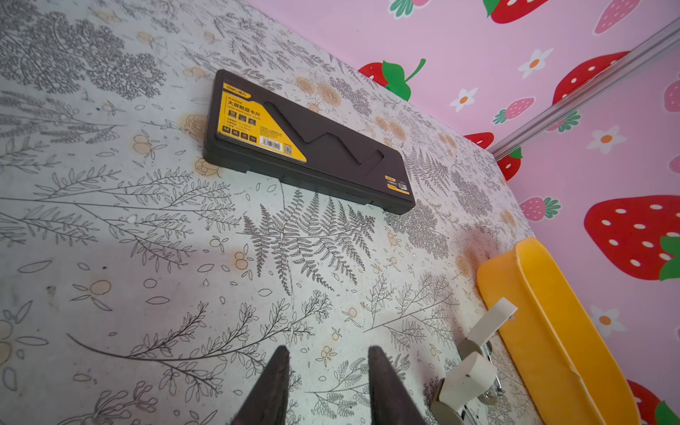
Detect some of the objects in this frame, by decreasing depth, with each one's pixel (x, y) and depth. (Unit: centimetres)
1. yellow plastic bin: [570, 374], 26.7 cm
2. black plastic case: [251, 127], 21.1 cm

